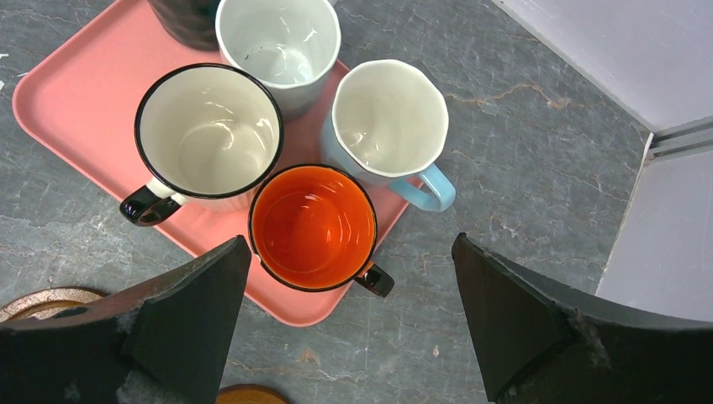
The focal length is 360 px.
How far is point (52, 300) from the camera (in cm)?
26.9
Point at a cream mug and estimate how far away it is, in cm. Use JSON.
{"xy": [208, 130], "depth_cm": 31.6}
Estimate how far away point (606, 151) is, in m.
0.440
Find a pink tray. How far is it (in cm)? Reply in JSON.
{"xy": [77, 94], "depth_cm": 29.6}
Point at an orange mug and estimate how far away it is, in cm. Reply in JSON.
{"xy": [313, 215], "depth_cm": 33.1}
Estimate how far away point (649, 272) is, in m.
0.412
